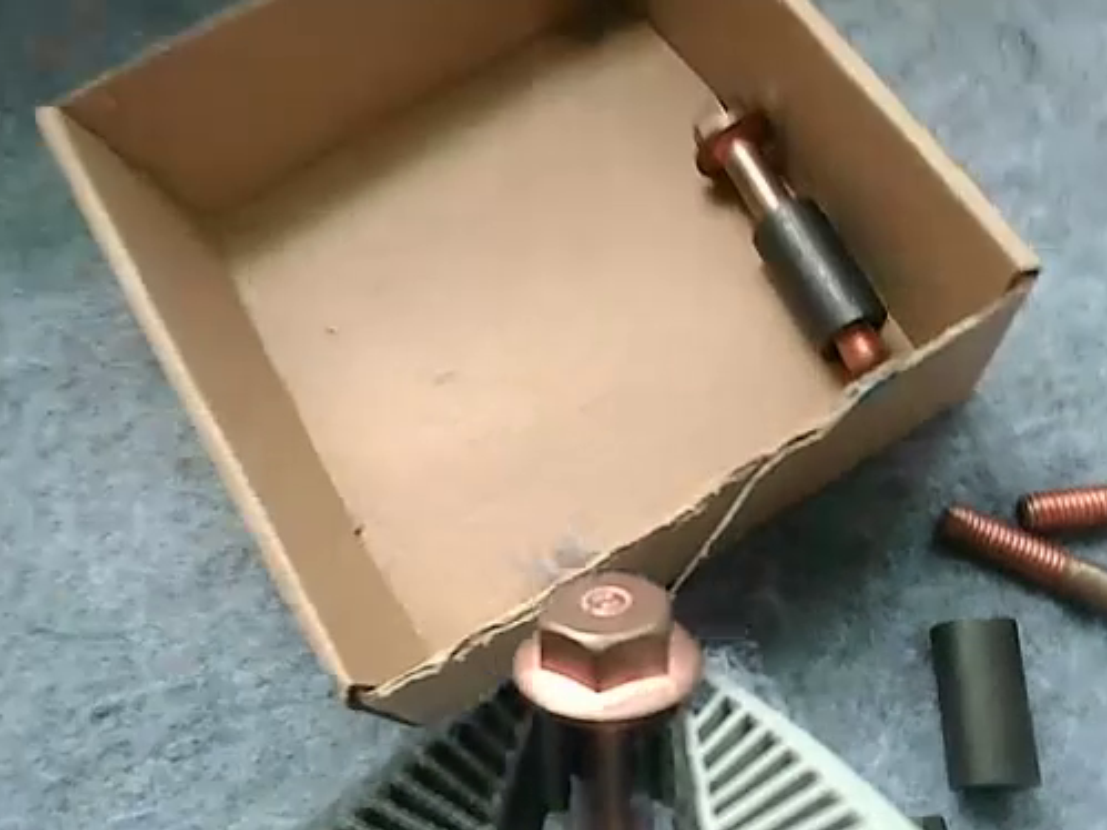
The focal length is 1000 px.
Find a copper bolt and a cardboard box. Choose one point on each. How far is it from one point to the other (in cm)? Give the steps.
Copper bolt: pixel (606, 649), depth ≈ 10.8 cm
Cardboard box: pixel (262, 467), depth ≈ 20.0 cm
Gap in the image plane ≈ 7.6 cm
Depth gap = 20.0 - 10.8 = 9.2 cm
Straight-line distance = √(gap in the image plane² + depth gap²) = √(7.6² + 9.2²) = 11.9 cm
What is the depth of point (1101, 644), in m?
0.218
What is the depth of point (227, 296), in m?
0.250
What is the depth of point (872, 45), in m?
0.268
